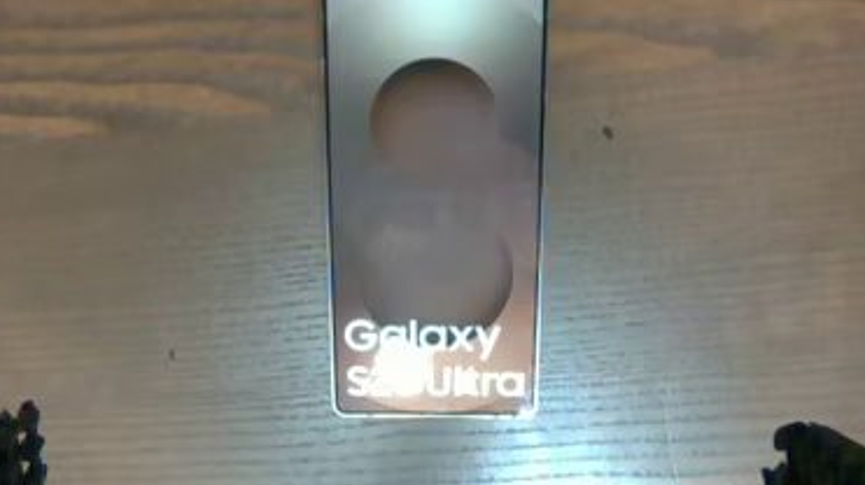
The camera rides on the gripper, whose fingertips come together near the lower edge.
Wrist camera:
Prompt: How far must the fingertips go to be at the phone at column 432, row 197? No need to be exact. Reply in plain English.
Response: 7 inches in a straight line.

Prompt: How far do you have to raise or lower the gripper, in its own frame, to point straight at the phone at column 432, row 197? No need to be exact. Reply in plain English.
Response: Shift 2 inches down.

